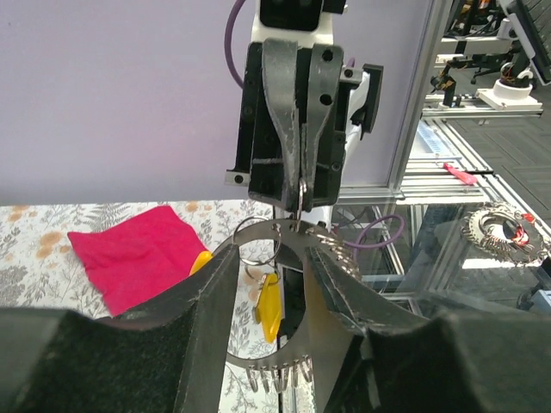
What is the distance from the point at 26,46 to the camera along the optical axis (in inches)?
24.68

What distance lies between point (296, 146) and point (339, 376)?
0.115 metres

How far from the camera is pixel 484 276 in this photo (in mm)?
619

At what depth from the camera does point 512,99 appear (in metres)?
1.136

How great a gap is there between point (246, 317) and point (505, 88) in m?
1.180

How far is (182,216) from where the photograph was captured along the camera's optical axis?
75.8 cm

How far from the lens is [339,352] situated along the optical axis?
0.241 ft

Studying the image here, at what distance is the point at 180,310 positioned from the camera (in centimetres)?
7.6

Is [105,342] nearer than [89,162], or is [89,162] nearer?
[105,342]

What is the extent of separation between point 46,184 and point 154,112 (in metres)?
0.358

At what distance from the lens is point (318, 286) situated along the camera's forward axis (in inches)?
4.09

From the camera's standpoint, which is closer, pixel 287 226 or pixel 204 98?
pixel 287 226

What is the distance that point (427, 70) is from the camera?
656mm

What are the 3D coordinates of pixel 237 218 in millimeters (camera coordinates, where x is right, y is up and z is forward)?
(-90, -16, 752)

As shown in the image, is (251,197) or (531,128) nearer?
(251,197)

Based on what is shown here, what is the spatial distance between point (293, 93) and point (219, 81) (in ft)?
1.776

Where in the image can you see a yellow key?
(269,305)

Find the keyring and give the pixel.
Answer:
(268, 360)

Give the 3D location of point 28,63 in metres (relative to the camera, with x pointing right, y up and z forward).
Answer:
(-0.486, 0.288, 0.646)
